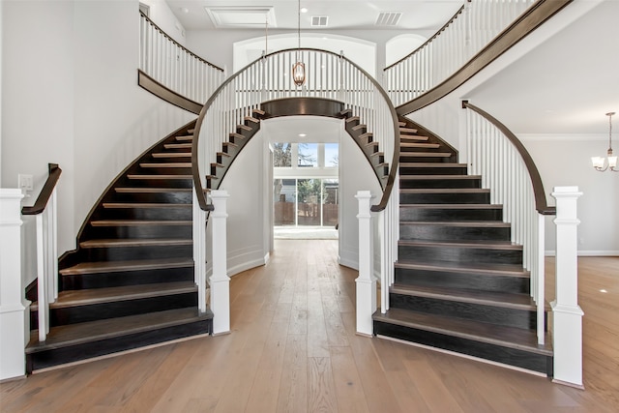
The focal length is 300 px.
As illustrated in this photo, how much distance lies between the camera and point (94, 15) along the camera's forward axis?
121 inches

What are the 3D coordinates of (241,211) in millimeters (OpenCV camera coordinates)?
(-1020, 72, 4523)

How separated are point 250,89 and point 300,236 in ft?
16.5

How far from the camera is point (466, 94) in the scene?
149 inches

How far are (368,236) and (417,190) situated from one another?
138cm

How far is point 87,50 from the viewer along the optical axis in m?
3.00

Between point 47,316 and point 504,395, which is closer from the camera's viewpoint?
point 504,395

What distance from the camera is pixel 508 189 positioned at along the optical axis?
2.85 metres

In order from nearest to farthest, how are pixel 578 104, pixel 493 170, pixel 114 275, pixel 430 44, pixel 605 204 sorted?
pixel 114 275
pixel 493 170
pixel 578 104
pixel 430 44
pixel 605 204

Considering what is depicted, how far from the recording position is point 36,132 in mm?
2314

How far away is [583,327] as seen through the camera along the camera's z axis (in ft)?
8.19

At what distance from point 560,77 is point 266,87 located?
4.13 meters

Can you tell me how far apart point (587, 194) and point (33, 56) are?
855 centimetres

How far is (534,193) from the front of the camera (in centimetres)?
209

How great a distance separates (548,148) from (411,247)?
17.3ft

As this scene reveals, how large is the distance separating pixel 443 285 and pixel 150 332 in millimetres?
2287

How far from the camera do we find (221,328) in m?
2.38

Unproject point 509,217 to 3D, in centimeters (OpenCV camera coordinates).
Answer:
(192, 10, 290)

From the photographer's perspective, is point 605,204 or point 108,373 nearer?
point 108,373

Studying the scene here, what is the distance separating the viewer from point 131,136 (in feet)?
12.2

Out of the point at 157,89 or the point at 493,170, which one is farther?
the point at 157,89

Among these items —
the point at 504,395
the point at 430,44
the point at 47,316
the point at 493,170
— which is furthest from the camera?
the point at 430,44

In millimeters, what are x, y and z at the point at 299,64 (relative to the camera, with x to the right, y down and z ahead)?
(-174, -2440, 5188)
